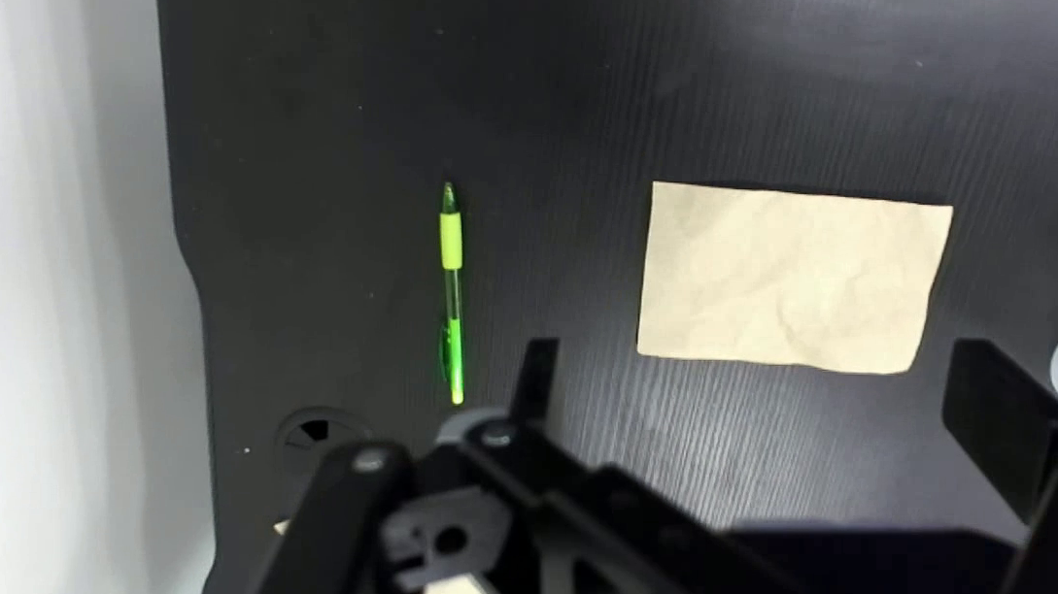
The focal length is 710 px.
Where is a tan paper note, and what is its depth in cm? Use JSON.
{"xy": [791, 278], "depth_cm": 41.8}
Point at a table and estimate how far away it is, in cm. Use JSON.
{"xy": [555, 252], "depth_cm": 41.4}
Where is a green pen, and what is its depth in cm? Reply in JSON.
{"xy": [455, 295], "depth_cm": 42.3}
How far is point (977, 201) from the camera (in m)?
0.40
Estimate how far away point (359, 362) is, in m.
0.45
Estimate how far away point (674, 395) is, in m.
0.45
